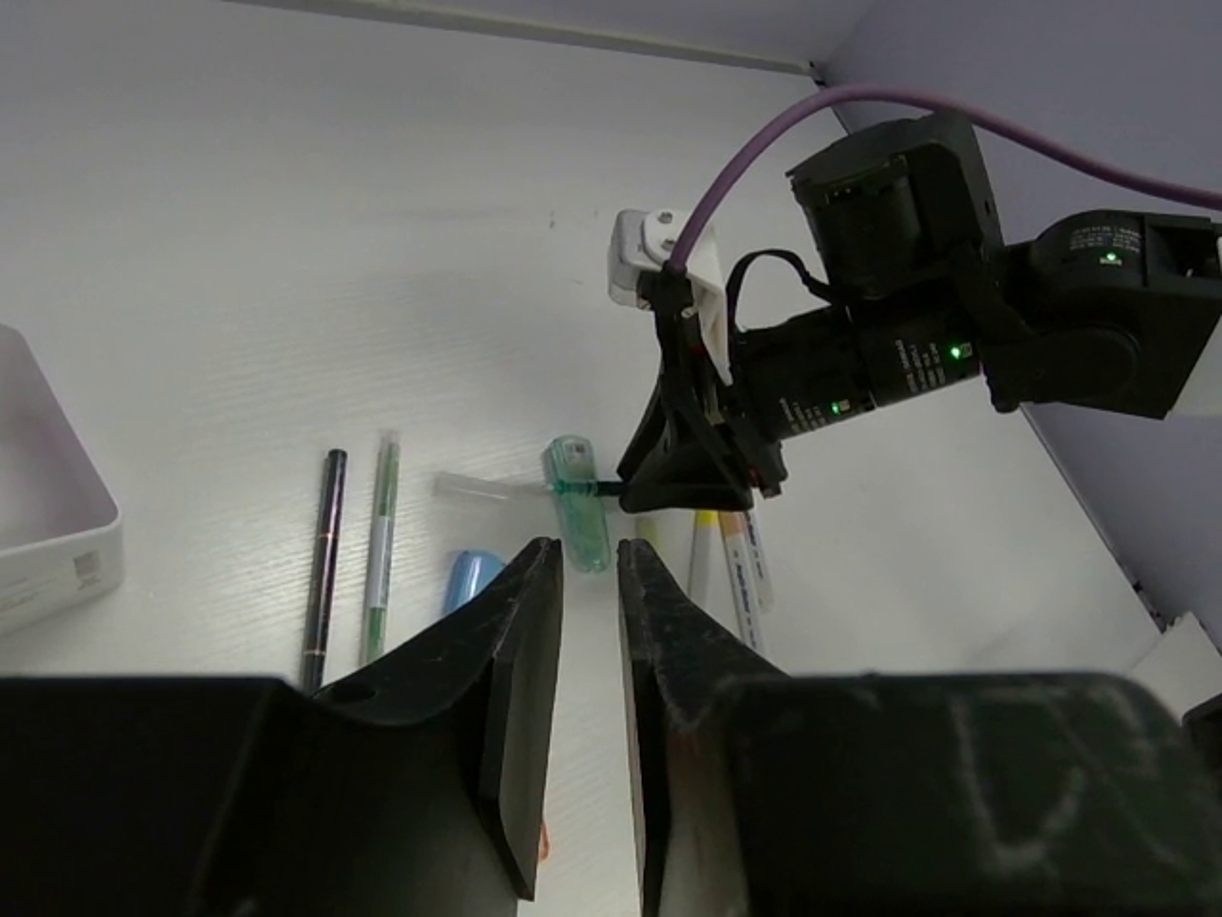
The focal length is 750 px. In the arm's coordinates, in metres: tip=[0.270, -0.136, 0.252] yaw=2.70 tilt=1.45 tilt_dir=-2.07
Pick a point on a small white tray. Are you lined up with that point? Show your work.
Small white tray: pixel (42, 520)
Going straight down, the gripper lands at: (361, 753)
Offset right in the picture ≈ -0.148 m
Offset up in the picture ≈ 0.081 m
Picture right, in the arm's axes = (cos(yaw), sin(yaw)) = (cos(2.70), sin(2.70)) = (-0.904, 0.427)
Picture up, in the arm's axes = (-sin(yaw), cos(yaw)) = (-0.427, -0.904)
Move = offset right × picture right + offset up × picture up = -0.148 × (-0.904, 0.427) + 0.081 × (-0.427, -0.904) = (0.099, -0.136) m
New position = tip + move = (0.270, -0.136) + (0.099, -0.136) = (0.369, -0.272) m
Length of the move = √(0.099² + (-0.136)²) = 0.168 m
Lined up (within 0.02 m)? 0.168 ≥ 0.02, so no
